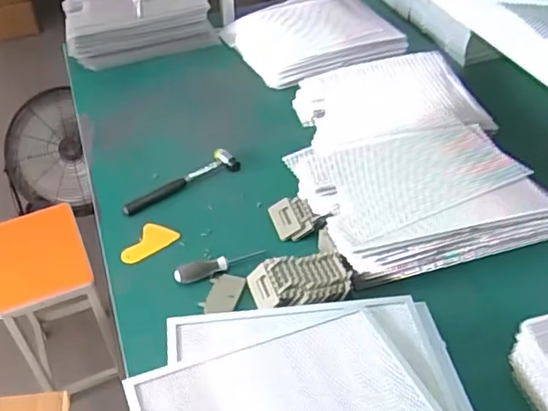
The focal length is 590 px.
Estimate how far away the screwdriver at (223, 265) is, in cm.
97.2
